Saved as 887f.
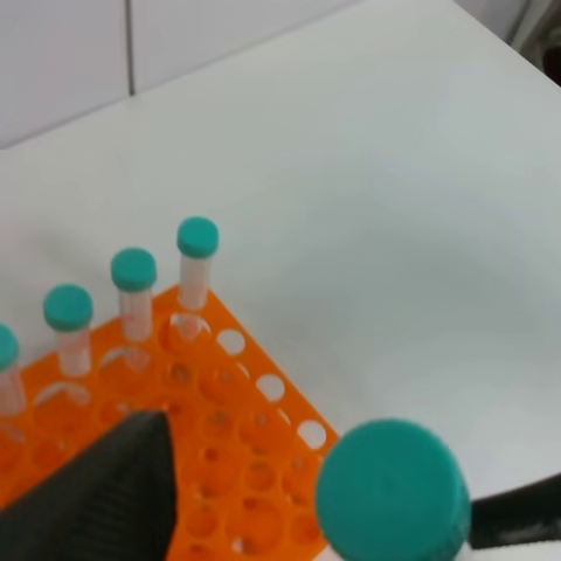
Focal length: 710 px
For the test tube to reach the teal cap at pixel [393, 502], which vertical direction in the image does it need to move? down
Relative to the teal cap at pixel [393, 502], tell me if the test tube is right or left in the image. left
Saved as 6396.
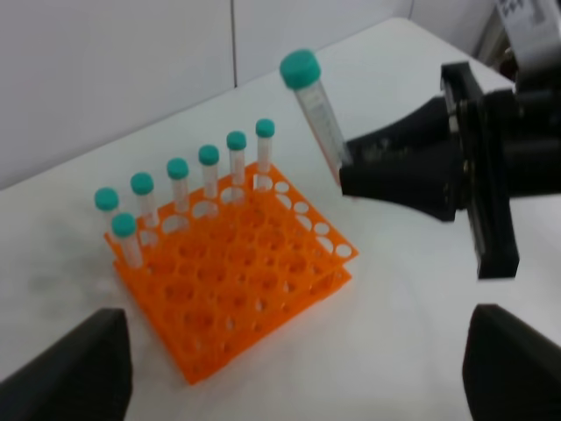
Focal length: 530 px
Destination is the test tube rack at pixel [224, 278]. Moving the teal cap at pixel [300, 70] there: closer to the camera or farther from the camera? farther
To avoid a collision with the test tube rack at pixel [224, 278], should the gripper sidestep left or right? right
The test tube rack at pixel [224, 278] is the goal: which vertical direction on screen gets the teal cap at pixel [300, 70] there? down
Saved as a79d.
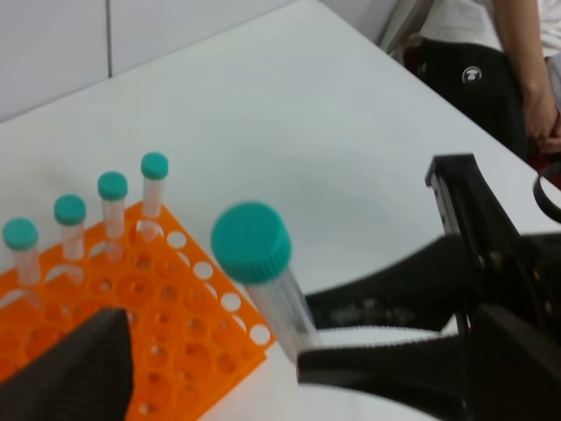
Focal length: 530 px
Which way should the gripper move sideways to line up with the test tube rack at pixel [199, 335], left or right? left
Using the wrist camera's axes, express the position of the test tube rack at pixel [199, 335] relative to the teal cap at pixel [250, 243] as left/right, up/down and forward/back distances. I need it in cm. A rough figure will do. left: 6 cm, down: 9 cm, forward: 29 cm
